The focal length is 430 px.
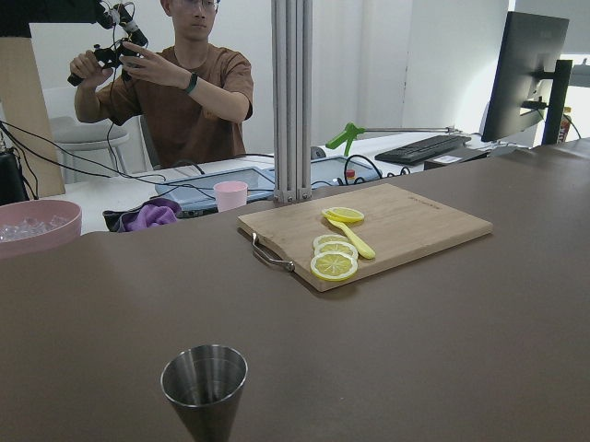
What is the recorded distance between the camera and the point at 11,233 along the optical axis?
772 millimetres

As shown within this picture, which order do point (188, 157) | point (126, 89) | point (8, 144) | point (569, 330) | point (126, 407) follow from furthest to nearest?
point (188, 157) > point (126, 89) > point (8, 144) > point (569, 330) > point (126, 407)

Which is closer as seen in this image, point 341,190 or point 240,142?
point 341,190

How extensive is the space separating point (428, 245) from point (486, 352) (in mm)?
206

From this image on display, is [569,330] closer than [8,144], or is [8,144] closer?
[569,330]

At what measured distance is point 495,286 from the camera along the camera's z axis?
0.532 metres

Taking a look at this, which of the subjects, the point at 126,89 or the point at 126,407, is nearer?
the point at 126,407

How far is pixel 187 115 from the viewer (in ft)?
5.150

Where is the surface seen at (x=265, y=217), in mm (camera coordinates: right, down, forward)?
(-49, -9, 695)

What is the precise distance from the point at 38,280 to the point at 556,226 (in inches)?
30.68

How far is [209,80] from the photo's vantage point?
5.254 feet

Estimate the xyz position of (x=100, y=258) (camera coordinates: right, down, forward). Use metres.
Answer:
(-0.276, 0.049, 0.608)

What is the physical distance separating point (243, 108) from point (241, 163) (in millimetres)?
239

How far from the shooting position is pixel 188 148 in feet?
5.335

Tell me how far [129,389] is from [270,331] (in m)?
0.146

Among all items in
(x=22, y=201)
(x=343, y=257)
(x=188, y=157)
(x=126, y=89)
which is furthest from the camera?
(x=188, y=157)

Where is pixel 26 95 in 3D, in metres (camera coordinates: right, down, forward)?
(-0.667, -0.318, 1.058)

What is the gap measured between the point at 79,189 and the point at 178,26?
0.695 meters

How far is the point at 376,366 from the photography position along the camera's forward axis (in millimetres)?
405

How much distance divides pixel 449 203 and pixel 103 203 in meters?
0.831

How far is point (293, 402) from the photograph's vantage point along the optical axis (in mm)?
366

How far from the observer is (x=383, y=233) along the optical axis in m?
0.638

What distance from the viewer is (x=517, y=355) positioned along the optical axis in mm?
417
